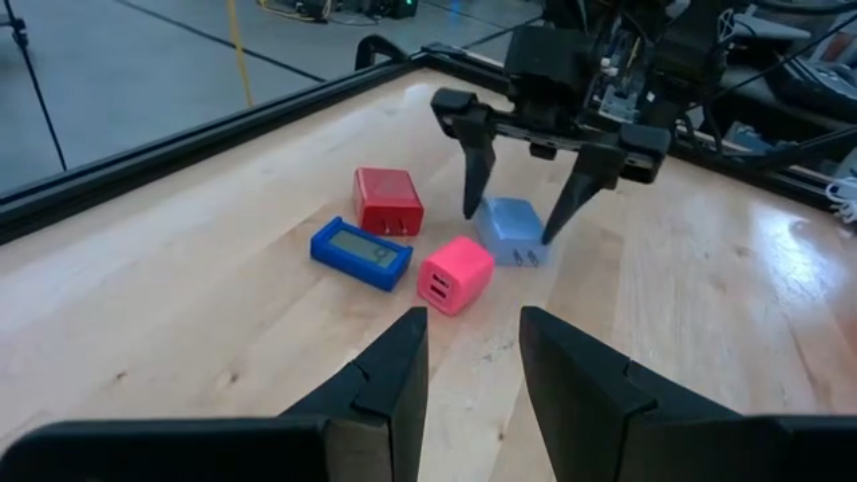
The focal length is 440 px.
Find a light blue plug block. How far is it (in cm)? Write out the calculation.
Location: (510, 228)
Edges: (478, 232), (541, 232)
Span in the image = 541 - 478 = 63 px
True span ≈ 4.9 cm
Depth = focal length × true span / span in the image = 440 × 4.9 / 63 = 34.2 cm
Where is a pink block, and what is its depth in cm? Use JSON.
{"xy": [457, 269], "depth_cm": 27.1}
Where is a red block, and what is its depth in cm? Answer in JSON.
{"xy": [388, 206], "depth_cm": 31.9}
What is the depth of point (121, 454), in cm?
3.6
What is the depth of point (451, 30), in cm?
466.6
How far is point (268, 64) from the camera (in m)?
2.935
